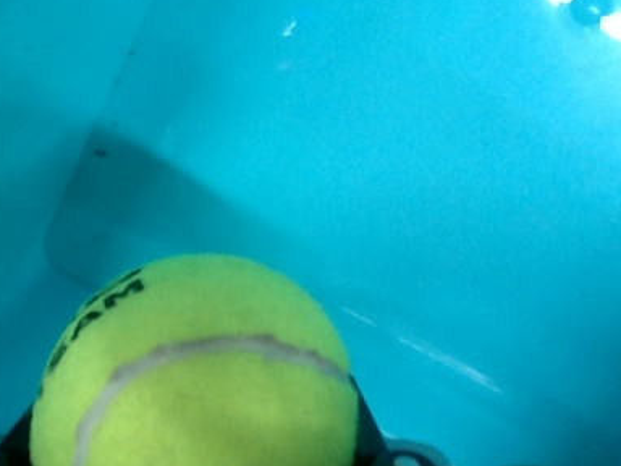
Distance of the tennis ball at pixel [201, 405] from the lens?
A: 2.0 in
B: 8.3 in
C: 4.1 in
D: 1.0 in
C
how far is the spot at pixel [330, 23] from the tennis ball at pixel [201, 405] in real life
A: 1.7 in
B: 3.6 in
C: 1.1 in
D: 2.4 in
B
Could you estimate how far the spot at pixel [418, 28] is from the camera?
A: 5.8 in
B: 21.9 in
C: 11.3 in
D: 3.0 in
A
